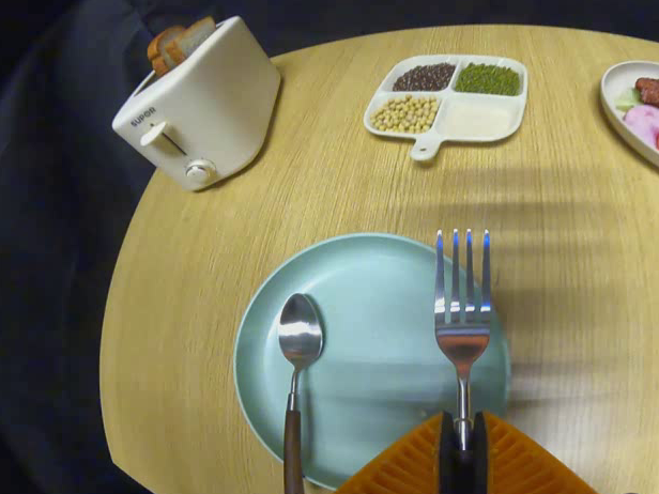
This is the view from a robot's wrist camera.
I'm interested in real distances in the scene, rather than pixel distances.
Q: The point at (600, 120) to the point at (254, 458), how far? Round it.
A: 51 cm
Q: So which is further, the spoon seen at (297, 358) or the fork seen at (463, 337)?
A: the spoon
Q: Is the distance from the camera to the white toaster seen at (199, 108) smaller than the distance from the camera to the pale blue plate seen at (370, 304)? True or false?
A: false
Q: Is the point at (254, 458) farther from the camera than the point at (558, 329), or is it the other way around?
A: the point at (254, 458)
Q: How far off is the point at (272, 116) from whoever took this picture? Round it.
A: 47 cm
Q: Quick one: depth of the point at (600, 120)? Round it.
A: 26 cm
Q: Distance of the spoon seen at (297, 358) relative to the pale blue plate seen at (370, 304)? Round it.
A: 8 cm
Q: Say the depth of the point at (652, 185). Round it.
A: 21 cm
